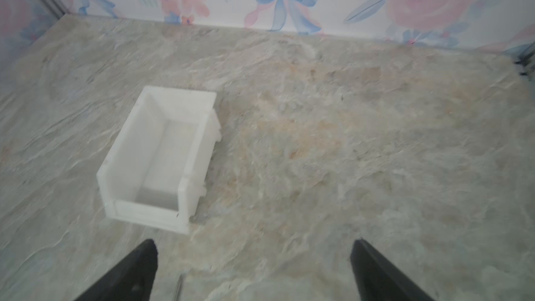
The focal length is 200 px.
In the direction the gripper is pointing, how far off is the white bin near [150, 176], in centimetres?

20.1

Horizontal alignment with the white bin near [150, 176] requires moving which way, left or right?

left

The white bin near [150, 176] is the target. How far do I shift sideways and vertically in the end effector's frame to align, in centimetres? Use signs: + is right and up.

[-18.2, -11.3]

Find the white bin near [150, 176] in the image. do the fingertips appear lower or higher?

lower

